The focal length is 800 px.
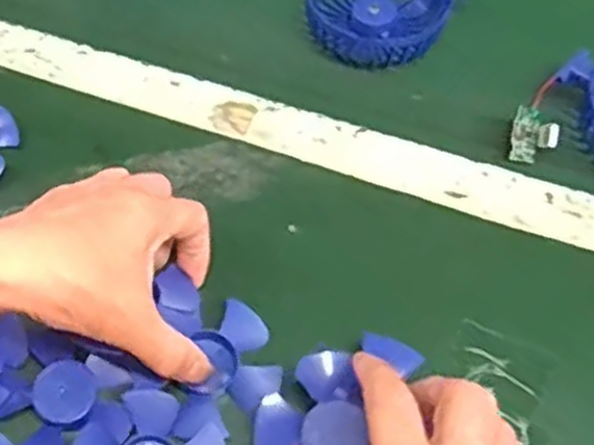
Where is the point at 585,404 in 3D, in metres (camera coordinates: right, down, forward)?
(0.129, 0.084, 0.414)

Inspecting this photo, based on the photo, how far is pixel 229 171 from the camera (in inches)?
18.09

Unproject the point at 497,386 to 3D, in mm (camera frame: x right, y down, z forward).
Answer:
(91, 77, 412)

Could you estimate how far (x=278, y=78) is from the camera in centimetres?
51.6

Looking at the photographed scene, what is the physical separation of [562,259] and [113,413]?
243mm

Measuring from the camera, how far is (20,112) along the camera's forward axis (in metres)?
0.472

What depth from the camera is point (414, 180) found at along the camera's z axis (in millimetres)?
469

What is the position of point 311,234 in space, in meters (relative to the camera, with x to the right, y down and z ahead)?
(0.005, 0.006, 0.447)

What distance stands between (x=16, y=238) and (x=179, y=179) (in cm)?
14.1

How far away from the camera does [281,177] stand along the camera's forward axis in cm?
46.2

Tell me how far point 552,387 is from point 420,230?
0.099m

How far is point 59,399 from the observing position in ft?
1.243

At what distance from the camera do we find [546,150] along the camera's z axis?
49.0 centimetres

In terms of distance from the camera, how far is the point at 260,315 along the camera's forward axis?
419 millimetres

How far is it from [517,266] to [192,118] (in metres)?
0.196

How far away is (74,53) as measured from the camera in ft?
1.635

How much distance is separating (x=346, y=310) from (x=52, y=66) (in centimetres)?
24.1

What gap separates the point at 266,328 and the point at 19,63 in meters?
0.239
